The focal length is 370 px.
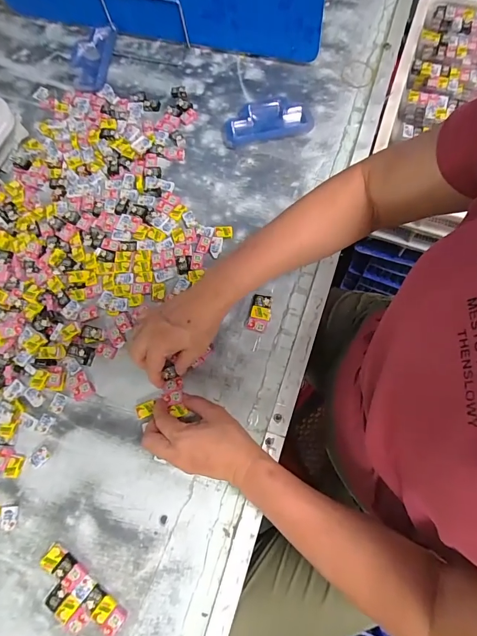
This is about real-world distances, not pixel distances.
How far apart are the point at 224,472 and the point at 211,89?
0.602m

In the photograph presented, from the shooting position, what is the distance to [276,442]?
465 mm

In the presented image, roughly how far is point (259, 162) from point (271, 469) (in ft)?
1.478

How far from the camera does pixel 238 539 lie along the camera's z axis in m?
0.444

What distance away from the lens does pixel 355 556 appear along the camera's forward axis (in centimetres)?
32.9

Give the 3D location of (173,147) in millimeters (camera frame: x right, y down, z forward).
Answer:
(-102, -277, 598)

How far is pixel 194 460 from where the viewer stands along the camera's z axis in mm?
413

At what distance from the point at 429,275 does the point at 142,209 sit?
0.432m

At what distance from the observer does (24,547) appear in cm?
46.8

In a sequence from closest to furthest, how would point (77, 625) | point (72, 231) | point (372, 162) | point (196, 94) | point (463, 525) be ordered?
point (463, 525) → point (372, 162) → point (77, 625) → point (72, 231) → point (196, 94)

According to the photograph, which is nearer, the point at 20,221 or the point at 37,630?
the point at 37,630

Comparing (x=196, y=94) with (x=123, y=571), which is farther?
(x=196, y=94)

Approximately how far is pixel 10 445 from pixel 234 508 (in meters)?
0.300

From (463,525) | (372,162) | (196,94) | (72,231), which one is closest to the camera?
(463,525)

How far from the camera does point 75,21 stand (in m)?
0.707

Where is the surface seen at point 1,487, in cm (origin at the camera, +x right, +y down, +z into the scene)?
(-29.7, 21.5, 48.8)

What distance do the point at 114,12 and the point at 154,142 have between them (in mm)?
265

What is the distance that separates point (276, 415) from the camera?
0.473m

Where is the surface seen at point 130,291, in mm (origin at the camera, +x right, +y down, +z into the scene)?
(-152, -38, 534)

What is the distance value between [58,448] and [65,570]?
5.48 inches

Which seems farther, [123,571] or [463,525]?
[123,571]

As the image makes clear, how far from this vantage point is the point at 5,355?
520mm

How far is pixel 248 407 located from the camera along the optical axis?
0.483 m
